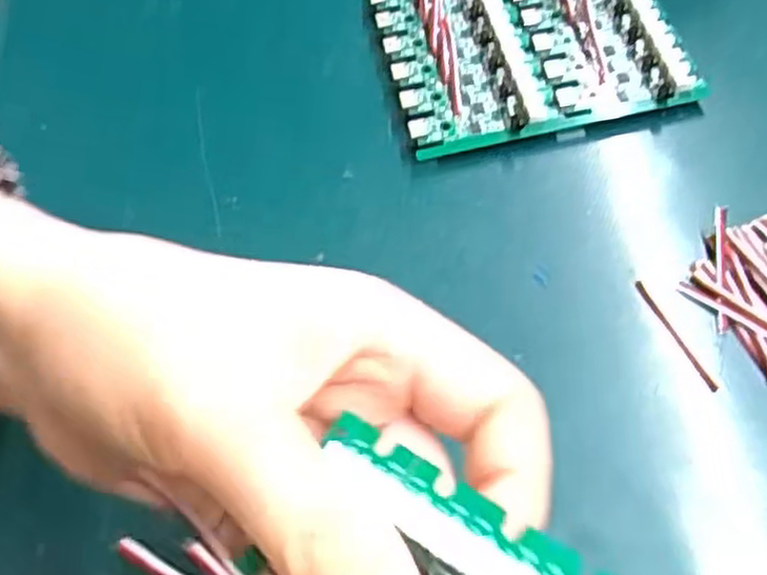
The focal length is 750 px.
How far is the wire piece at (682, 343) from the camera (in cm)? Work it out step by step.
Endpoints: (636, 280), (717, 391)
True span ≈ 4.9 cm
Span in the image = √((717 − 636)² + (391 − 280)²) = 137 px
Distance from the camera = focal length × true span ÷ span in the image = 750 × 4.9 ÷ 137 = 26.8 cm
